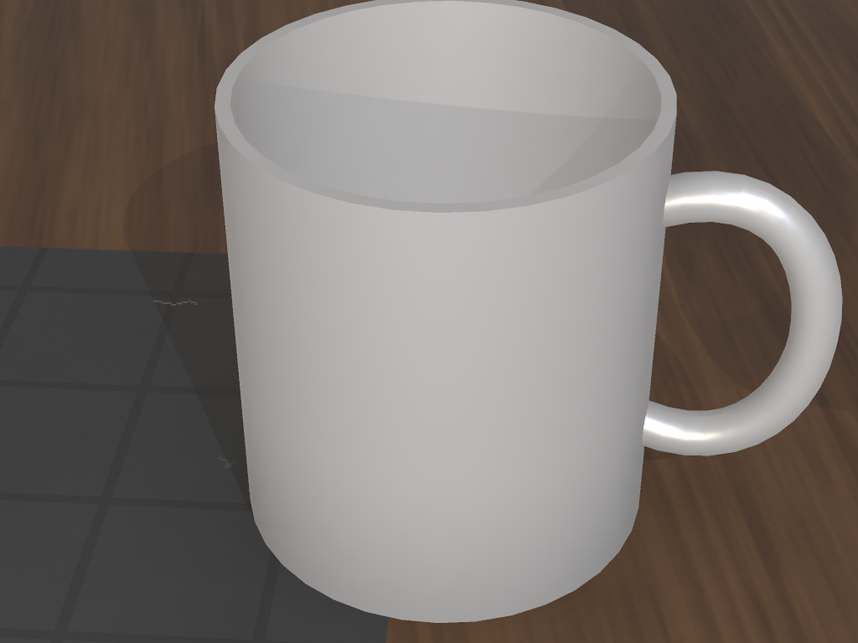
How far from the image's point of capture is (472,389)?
0.985 ft

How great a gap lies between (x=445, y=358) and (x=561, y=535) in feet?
0.18

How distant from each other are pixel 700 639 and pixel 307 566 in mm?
83

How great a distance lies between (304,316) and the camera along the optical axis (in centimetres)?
30.1

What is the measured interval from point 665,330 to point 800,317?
0.327ft

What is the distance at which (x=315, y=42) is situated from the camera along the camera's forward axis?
0.34m

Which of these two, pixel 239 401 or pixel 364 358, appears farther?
pixel 239 401

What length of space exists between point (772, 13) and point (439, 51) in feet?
0.84

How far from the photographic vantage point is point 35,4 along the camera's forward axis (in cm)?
58.4

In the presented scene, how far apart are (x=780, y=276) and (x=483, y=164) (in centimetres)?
11.2

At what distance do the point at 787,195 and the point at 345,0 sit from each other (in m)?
0.31

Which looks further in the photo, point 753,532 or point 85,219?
point 85,219

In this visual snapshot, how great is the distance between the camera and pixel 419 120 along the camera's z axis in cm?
36.4

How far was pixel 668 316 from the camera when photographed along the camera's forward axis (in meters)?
0.43

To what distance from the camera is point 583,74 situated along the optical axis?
0.34m

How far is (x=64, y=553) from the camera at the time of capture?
35.3 centimetres

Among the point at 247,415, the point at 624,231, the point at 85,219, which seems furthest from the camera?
the point at 85,219

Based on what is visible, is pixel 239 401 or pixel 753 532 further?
pixel 239 401

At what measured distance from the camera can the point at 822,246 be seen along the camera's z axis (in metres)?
0.31

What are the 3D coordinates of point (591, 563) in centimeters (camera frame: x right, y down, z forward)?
(3.4, 5.1, 34.3)

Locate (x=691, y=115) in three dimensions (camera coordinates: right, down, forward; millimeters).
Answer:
(84, -65, 515)

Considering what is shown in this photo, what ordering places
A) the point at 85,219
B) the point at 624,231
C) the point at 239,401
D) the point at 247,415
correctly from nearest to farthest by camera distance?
the point at 624,231
the point at 247,415
the point at 239,401
the point at 85,219

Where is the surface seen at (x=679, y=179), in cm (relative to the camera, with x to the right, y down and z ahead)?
(4.8, -2.7, 31.3)
